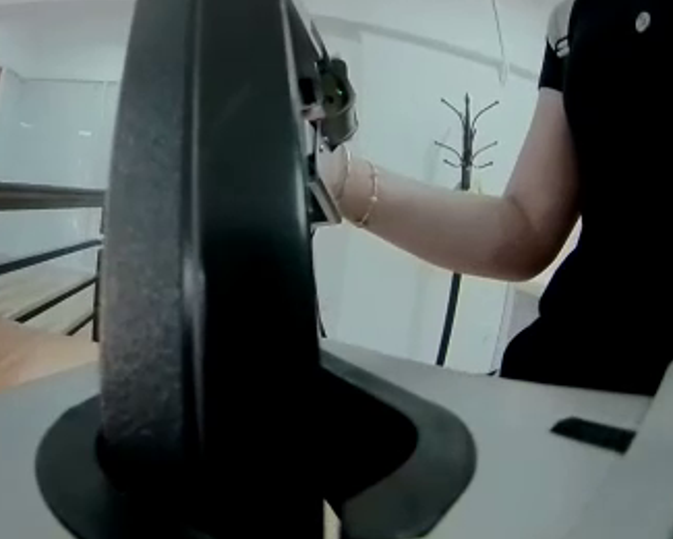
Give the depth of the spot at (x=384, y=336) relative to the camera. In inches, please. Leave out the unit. 81.0
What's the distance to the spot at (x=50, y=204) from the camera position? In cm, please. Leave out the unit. 70.0
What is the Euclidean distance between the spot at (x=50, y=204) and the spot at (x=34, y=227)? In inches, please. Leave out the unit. 111.4
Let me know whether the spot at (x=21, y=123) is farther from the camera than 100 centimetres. Yes
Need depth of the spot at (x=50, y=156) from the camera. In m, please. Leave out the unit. 2.464
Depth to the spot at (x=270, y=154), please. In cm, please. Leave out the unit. 6.2
